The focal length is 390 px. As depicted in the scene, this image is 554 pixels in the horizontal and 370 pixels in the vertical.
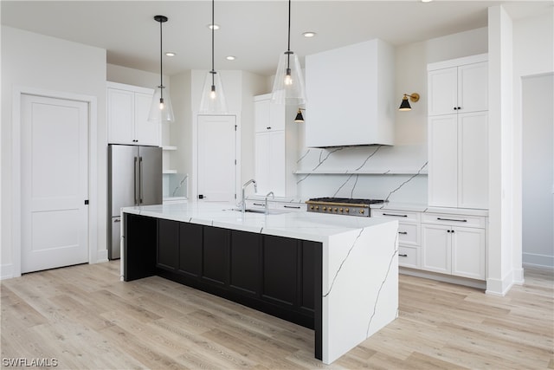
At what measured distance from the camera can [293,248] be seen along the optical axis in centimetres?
298

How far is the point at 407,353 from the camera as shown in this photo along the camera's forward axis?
8.68ft

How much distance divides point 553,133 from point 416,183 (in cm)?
187

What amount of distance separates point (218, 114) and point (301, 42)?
2028 millimetres

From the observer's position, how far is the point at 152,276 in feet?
15.0

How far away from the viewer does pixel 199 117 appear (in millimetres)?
6422

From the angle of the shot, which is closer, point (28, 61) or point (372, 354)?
point (372, 354)

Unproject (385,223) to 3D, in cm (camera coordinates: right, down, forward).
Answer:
(87, 31, 312)

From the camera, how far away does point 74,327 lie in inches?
121

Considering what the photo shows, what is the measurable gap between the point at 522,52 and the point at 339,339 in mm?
3816

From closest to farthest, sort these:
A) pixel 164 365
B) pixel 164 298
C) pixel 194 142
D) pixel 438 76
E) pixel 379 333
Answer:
pixel 164 365
pixel 379 333
pixel 164 298
pixel 438 76
pixel 194 142

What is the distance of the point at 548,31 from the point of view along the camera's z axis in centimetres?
416

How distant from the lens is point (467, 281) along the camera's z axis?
4.30 metres

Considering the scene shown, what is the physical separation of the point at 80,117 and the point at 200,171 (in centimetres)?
197

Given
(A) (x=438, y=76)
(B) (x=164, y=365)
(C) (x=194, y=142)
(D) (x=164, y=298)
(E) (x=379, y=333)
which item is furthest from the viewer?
(C) (x=194, y=142)

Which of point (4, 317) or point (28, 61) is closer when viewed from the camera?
point (4, 317)

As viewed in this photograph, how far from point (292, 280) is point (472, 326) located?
1523 mm

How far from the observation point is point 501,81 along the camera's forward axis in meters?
3.99

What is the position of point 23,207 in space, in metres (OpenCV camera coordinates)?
(-3.05, 0.27, 4.67)

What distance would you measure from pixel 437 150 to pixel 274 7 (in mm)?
2447

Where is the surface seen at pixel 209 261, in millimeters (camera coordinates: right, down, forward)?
(-654, 734, 3736)

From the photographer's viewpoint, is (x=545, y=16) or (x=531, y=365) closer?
(x=531, y=365)

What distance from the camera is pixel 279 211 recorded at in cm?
393
